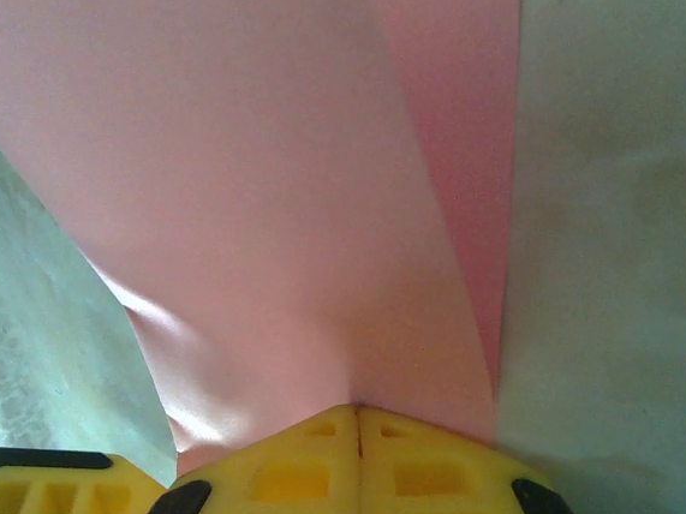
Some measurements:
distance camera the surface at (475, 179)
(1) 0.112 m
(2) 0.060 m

2

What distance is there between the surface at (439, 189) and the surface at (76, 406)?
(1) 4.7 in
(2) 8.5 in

2

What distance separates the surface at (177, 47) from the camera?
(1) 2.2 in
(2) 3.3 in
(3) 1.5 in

2

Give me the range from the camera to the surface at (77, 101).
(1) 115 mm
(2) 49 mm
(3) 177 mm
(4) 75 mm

1

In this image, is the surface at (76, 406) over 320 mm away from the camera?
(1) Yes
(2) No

2

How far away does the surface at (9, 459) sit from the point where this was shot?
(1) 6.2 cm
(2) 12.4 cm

2

